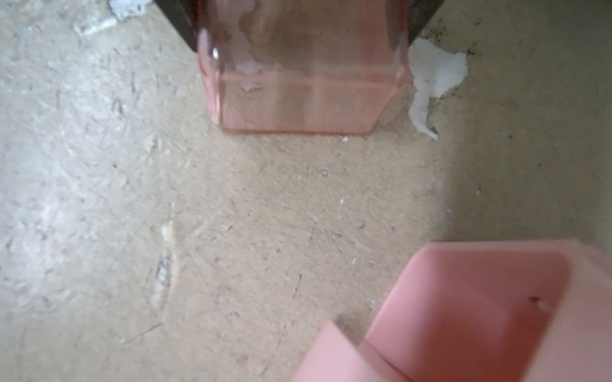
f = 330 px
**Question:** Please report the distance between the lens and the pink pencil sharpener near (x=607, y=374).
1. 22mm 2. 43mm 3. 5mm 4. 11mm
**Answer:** 2. 43mm

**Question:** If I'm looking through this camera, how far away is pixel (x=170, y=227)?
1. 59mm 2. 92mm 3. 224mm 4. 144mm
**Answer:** 2. 92mm

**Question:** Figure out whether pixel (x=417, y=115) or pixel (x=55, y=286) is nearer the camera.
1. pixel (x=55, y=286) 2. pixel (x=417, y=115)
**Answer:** 1. pixel (x=55, y=286)

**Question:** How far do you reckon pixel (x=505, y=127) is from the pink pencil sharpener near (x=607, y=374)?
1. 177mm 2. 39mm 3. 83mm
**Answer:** 3. 83mm

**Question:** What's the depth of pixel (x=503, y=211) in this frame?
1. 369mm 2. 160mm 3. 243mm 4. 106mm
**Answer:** 4. 106mm

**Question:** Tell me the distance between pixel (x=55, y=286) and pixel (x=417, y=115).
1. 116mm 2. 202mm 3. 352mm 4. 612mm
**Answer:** 1. 116mm

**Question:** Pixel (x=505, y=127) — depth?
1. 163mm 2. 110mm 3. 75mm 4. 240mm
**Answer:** 2. 110mm

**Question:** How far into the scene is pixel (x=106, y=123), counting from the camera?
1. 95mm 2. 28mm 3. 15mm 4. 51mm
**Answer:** 1. 95mm

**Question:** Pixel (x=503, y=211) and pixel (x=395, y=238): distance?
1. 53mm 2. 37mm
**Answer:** 2. 37mm

